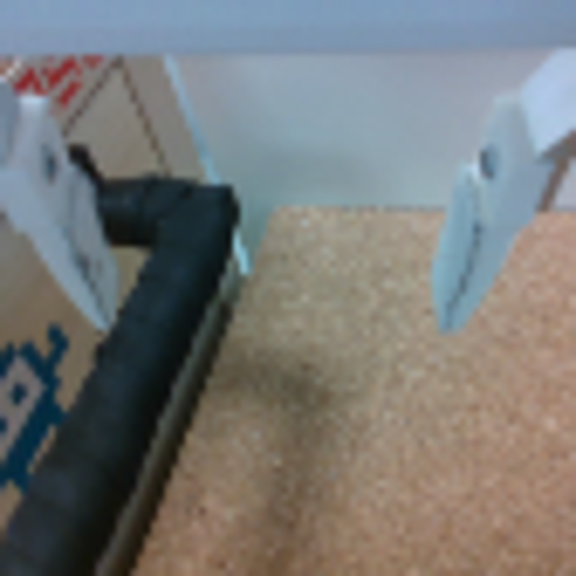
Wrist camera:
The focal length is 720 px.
Q1. Guess how far point (x=140, y=380) is from the lens. Report lengths in centimeters. Format: JSON
A1. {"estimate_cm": 24}

Q2. What distance separates point (x=133, y=510) from the camera in centimeters? Format: JSON
A2. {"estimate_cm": 38}

Q3. Can you measure point (x=85, y=538) to point (x=140, y=380) in centimeters? Format: JSON
A3. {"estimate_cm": 5}

Q4. How much distance lies between point (x=99, y=380) and point (x=373, y=99), point to point in centimeters? Format: JSON
A4. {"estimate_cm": 27}

Q5. In terms of distance from the camera, by what margin does point (x=373, y=99) exceed point (x=85, y=538) in centimeters? Format: JSON
A5. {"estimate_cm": 22}

